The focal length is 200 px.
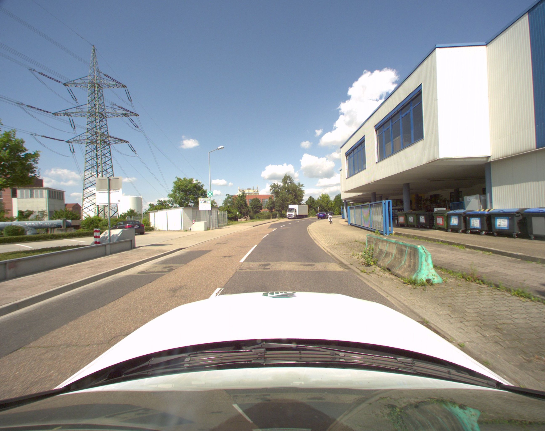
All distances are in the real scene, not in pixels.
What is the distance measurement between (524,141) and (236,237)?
16505 mm

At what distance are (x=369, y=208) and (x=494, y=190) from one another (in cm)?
665

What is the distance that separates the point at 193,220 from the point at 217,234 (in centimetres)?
863

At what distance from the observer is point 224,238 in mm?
14593

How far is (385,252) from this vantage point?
593 centimetres

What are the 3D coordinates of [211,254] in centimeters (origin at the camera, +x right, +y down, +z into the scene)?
(-270, 163, 847)

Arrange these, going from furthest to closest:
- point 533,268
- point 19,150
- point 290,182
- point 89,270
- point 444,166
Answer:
point 290,182 → point 444,166 → point 19,150 → point 89,270 → point 533,268

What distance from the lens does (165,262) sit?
23.5 ft

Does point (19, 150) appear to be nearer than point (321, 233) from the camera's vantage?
Yes

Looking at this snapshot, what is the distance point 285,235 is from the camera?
1498 cm

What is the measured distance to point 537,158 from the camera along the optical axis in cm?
973

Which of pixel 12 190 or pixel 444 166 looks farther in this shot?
pixel 444 166

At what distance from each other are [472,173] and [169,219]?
30.7 meters

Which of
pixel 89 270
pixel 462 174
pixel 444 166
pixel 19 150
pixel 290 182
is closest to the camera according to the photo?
pixel 89 270

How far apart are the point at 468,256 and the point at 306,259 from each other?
4.62m

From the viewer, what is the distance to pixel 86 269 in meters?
6.14

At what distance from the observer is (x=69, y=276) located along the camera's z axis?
541 cm

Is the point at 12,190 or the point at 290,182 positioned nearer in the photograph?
the point at 12,190

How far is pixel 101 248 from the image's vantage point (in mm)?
8013

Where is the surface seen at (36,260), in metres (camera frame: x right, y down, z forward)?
(-6.86, 1.29, 5.84)

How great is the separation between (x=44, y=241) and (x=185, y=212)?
11227 mm

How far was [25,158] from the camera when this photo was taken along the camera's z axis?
6.64 m

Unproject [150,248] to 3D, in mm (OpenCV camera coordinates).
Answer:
(-6077, 1624, 9829)
